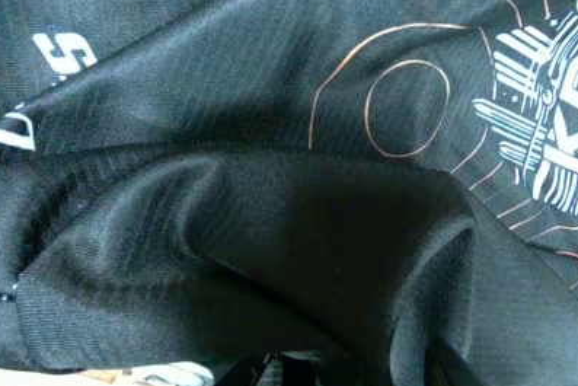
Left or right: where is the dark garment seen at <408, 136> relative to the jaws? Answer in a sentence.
In the photo, the dark garment seen at <408, 136> is found to the right of the gripper.
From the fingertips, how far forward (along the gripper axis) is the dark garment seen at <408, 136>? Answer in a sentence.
For the fingertips to be even with the dark garment seen at <408, 136>, the arm must advance 0.049 metres.
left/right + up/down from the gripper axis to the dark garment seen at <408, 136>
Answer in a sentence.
The sideways and vertical offset from the gripper's axis to the dark garment seen at <408, 136> is 0.014 metres right and 0.030 metres up.
